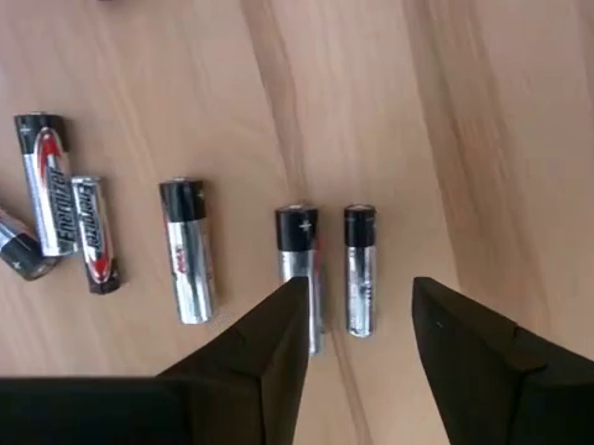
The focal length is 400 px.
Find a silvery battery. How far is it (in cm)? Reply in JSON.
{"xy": [40, 127], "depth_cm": 13.3}
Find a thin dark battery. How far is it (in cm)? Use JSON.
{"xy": [95, 241], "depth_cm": 14.2}
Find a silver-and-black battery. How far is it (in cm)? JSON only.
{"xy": [359, 211], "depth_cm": 12.7}
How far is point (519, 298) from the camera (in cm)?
12.9
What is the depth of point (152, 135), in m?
0.138
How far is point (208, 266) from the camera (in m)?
0.138
